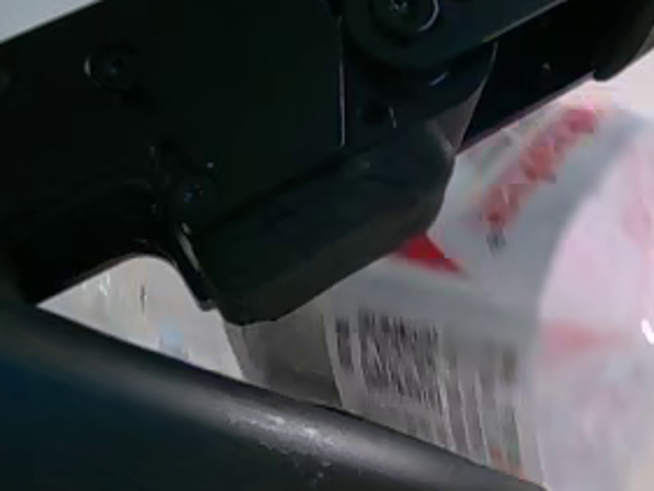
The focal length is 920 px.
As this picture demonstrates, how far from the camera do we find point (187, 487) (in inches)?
2.41

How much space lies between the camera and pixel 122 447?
0.195ft

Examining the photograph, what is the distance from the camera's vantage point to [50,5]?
0.17m

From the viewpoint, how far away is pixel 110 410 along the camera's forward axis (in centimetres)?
5.9

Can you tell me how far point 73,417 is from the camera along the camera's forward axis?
0.190 feet
